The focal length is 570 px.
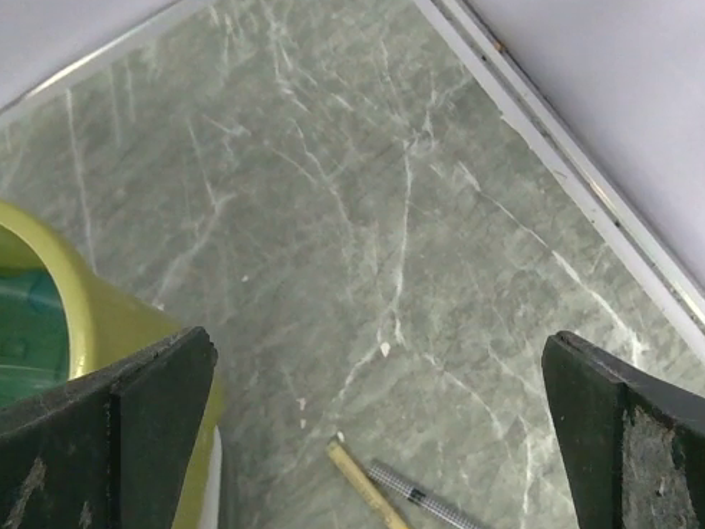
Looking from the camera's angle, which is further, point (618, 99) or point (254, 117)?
point (254, 117)

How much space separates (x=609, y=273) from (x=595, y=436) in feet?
1.165

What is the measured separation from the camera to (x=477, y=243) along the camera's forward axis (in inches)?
17.96

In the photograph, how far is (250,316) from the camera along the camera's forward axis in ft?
1.554

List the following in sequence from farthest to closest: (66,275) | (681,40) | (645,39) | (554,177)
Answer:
(554,177), (645,39), (681,40), (66,275)

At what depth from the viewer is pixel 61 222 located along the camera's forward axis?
1.743 ft

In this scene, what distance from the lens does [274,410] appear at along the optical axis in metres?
0.448

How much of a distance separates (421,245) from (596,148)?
0.174 metres

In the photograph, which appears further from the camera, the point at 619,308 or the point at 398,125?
the point at 398,125

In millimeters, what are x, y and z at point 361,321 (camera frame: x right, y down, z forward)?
(8, 46, 455)

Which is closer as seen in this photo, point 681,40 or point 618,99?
point 681,40

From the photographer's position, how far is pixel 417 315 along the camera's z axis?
1.473 feet

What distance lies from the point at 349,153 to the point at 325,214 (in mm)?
60

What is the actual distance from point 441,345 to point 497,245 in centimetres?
9.4

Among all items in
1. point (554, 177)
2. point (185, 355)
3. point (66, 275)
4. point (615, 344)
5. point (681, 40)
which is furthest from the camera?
point (554, 177)

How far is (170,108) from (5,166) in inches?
6.57

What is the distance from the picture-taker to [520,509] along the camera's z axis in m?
0.395

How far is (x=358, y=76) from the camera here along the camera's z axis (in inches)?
20.47

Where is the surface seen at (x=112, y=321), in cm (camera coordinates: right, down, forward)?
(-9.0, 2.1, 22.0)

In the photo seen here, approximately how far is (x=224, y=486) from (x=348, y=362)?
133 millimetres

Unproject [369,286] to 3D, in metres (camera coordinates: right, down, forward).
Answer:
(0.015, 0.018, 0.463)

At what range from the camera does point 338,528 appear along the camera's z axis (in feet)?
1.360

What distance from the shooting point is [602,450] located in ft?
0.354
